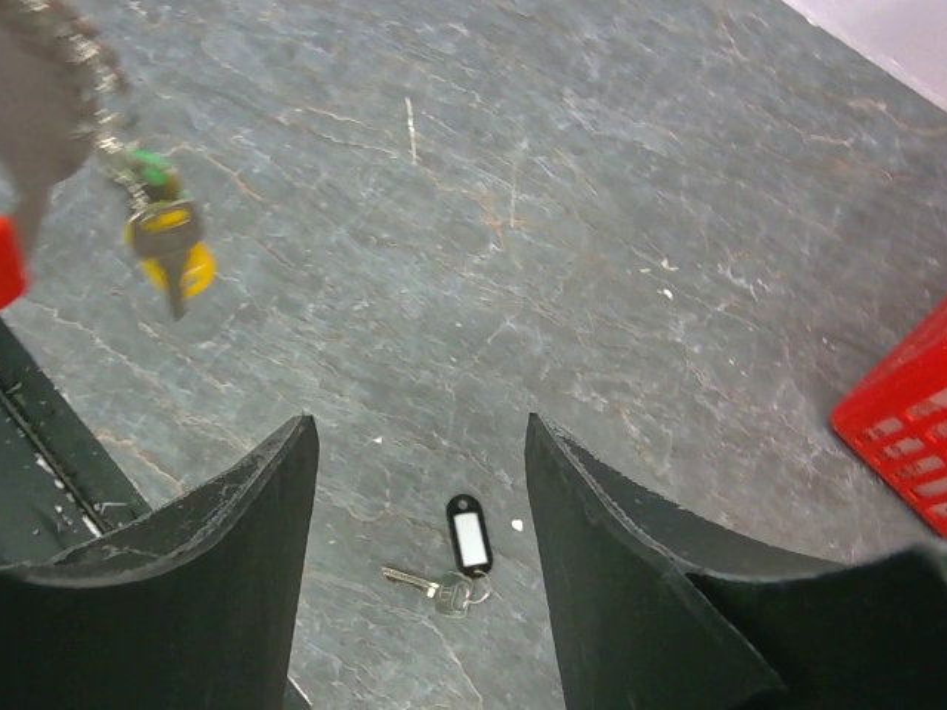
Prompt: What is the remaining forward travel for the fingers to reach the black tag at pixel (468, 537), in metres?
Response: ~0.073 m.

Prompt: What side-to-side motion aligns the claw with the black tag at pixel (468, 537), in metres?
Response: 0.025 m right.

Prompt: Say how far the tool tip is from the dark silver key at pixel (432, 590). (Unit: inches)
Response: ~9.5 in.

